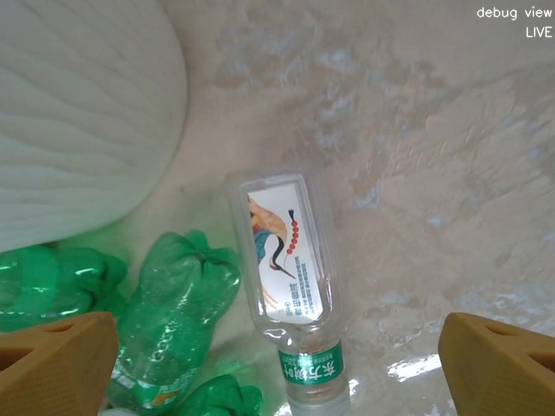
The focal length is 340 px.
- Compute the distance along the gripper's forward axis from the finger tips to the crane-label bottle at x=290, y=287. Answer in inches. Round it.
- approximately 3 in
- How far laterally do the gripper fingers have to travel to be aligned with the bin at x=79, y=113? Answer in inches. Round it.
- 3 in left
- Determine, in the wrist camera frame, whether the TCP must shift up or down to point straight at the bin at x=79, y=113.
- up
